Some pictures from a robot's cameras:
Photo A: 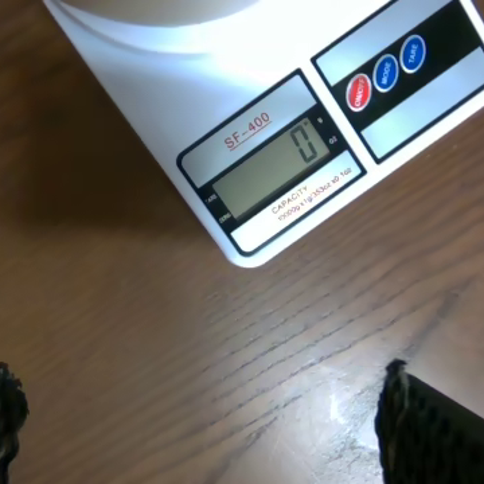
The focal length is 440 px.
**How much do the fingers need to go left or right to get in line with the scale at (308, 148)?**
Right by 5 centimeters

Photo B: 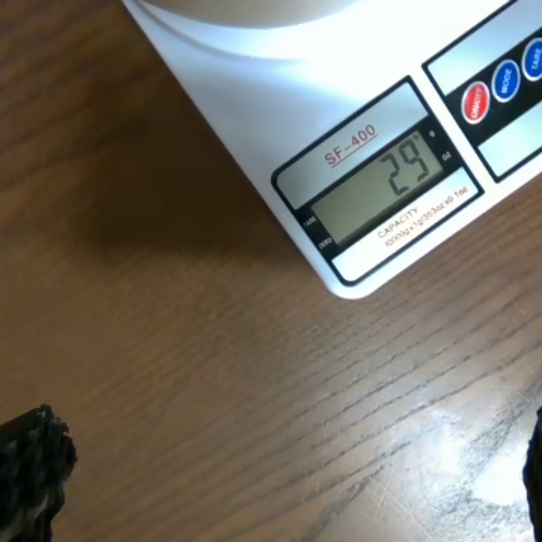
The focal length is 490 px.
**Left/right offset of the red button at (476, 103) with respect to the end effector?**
Right by 7 centimeters

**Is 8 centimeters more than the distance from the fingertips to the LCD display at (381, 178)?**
No

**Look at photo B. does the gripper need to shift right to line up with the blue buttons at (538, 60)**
Yes

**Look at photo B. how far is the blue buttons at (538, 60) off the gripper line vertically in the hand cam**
Up by 6 centimeters

